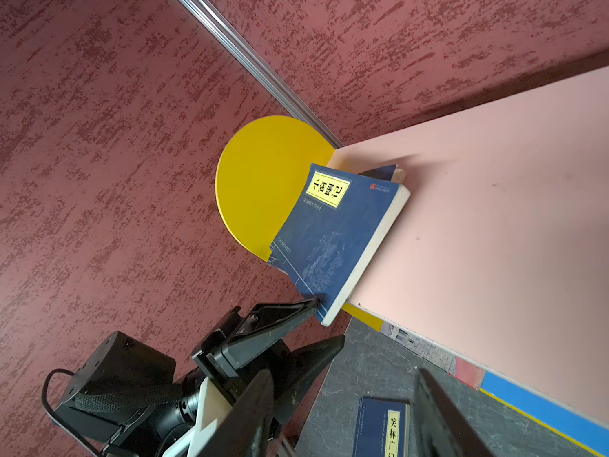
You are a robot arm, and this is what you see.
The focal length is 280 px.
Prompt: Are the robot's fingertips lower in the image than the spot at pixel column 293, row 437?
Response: No.

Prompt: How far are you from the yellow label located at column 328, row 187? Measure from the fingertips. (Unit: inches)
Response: Distance is 10.1 inches.

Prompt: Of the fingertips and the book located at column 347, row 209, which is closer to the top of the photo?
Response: The book located at column 347, row 209 is closer to the top edge than the fingertips.

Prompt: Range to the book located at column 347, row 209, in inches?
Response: It's about 11.0 inches away.

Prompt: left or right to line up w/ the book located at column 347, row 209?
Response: The book located at column 347, row 209? right.

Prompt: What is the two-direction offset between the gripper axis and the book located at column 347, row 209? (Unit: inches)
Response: Shift 0.5 inches right and 0.8 inches down.

